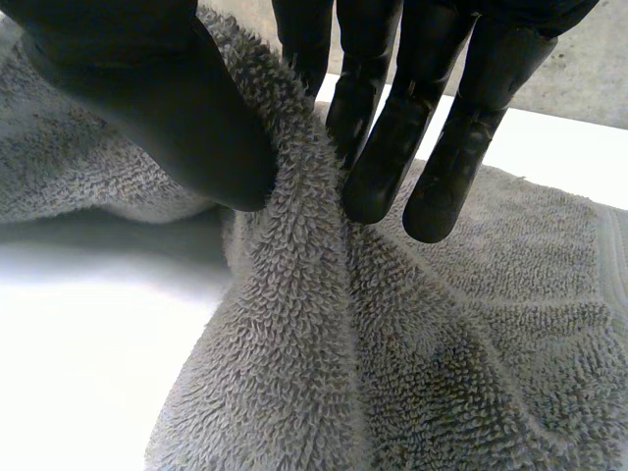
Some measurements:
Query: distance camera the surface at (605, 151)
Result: 47.7 centimetres
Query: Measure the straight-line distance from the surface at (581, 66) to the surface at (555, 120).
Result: 7.2 centimetres
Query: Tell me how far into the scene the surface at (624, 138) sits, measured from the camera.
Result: 49.7 centimetres
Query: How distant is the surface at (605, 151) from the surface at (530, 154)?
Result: 9.6 centimetres
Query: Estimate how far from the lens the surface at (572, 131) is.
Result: 51.6 centimetres
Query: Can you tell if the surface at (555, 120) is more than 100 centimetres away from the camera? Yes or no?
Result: no
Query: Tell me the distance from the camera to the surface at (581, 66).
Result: 51.3 centimetres
